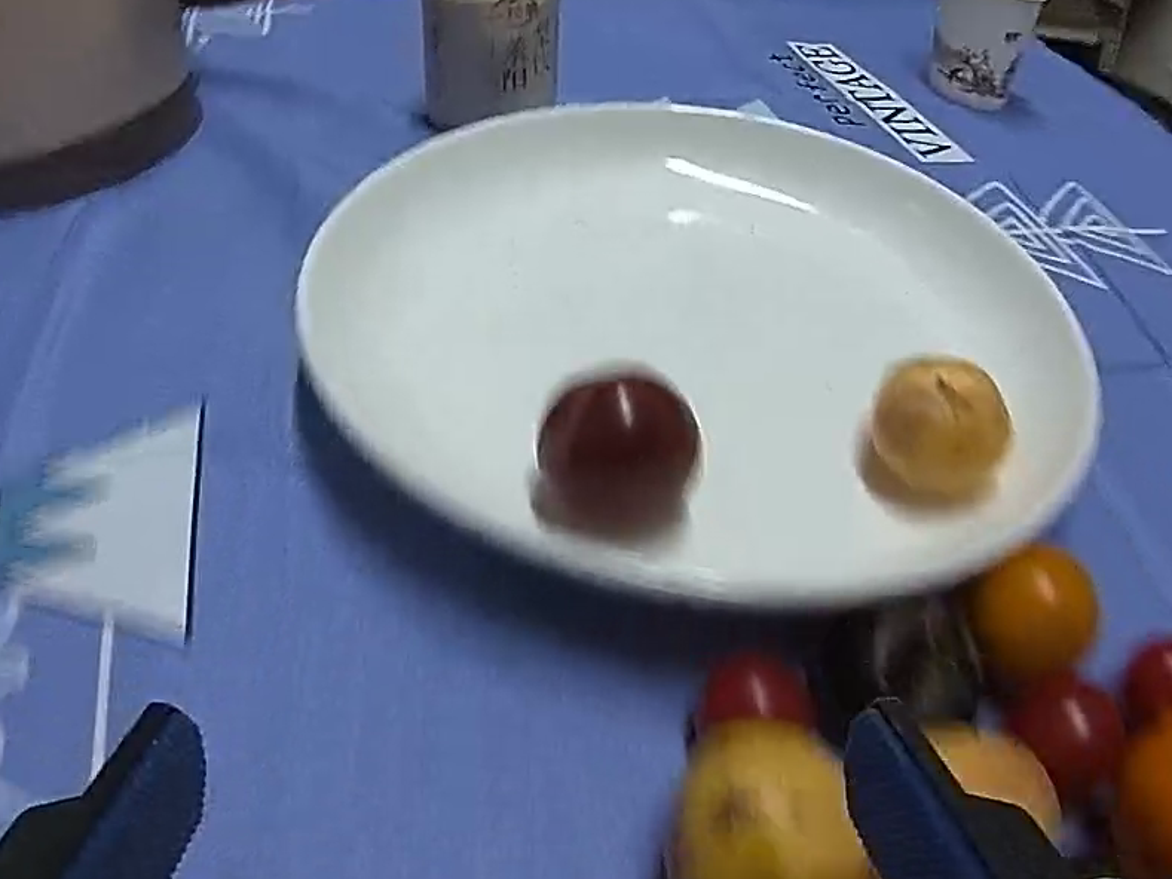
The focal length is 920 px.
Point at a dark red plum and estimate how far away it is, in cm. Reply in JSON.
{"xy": [617, 447], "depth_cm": 21.5}
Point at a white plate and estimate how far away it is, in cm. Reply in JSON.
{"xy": [673, 244], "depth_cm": 34.3}
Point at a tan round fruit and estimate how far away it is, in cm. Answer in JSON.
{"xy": [941, 425], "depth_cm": 23.0}
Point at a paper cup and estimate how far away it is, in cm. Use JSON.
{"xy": [985, 31], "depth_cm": 45.4}
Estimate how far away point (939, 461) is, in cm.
23.1
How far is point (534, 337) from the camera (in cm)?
30.3
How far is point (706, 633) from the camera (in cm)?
22.6
